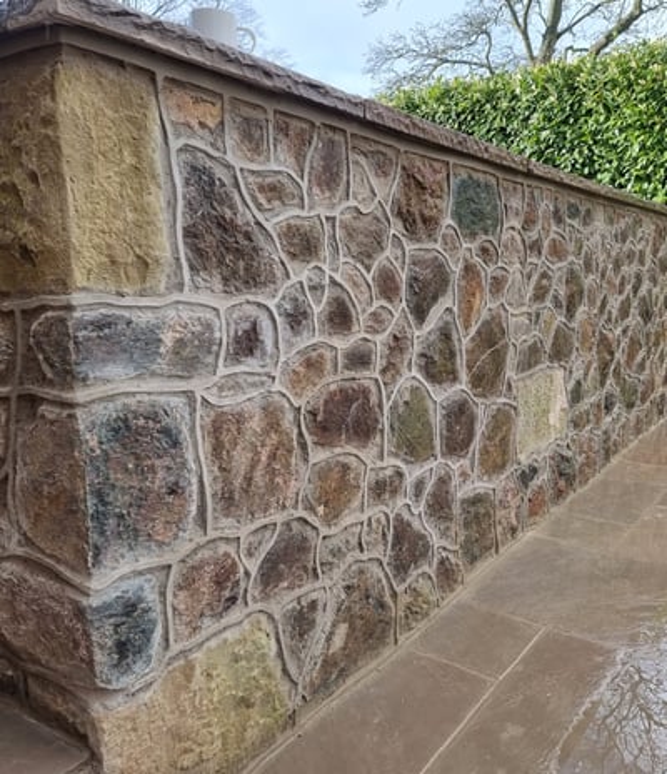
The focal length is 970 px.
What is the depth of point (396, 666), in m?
1.951
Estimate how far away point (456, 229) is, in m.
2.176
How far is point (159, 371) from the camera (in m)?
1.464
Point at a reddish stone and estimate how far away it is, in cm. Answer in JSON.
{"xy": [252, 457], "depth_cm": 162.6}
